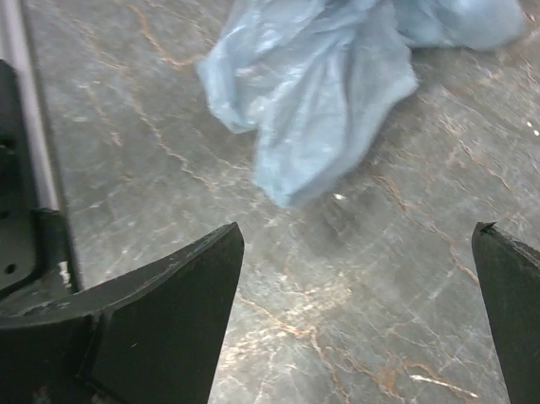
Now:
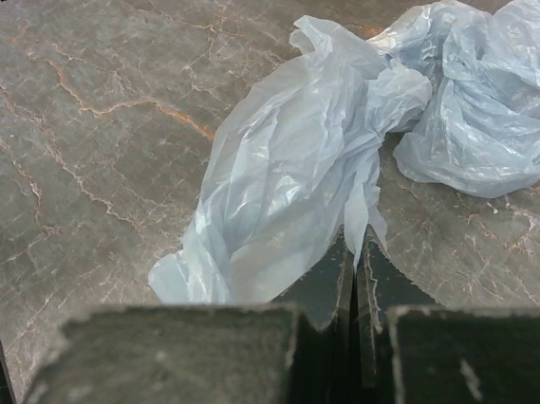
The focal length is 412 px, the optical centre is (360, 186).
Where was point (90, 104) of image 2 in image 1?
[170, 55]
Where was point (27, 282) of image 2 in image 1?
[107, 231]
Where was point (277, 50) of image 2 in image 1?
hidden
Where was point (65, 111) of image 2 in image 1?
[147, 60]
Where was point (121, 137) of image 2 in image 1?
[198, 91]
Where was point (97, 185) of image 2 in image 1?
[174, 140]
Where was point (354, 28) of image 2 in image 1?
out of view
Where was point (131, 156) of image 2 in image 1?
[208, 112]
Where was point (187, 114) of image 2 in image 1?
hidden
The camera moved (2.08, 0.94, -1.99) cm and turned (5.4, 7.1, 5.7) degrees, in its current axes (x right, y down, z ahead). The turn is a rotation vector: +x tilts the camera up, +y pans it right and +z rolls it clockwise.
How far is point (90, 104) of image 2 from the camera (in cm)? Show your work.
In image 1: (170, 55)
Lens distortion: small
With the camera's turn undone = (170, 55) rotated by (-5.4, -7.1, -5.7) degrees = (99, 112)
Parallax in x = 99 - 90 = 9 px, too small to triangulate
Depth ≈ 32.8 cm
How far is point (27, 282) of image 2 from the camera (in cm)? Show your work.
In image 1: (107, 231)
Lens distortion: small
With the camera's turn undone = (107, 231) rotated by (-5.4, -7.1, -5.7) degrees = (33, 307)
Parallax in y = 307 - 282 = 25 px
Pixels from centre = 307 - 186 = 121 px
Depth = (focal length · move down - pixels from centre · move ahead) / parallax = (412 · 0.94 - 121 · (-1.99)) / 25 = (387.28 - (-240.79)) / 25 = 628.07 / 25 = 25.1 cm
